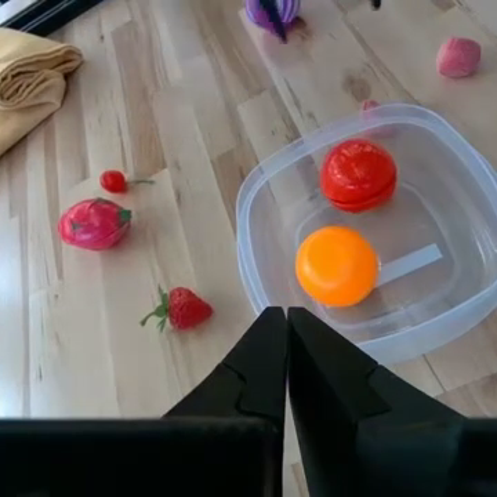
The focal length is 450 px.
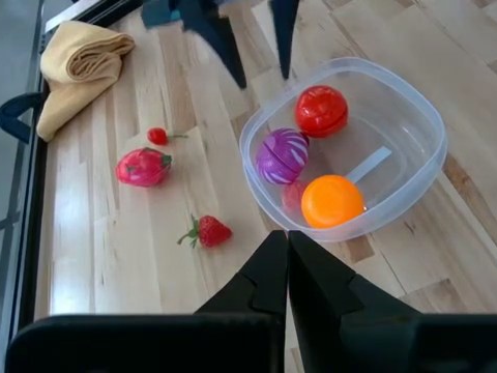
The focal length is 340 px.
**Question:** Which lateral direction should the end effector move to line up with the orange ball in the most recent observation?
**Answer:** Right.

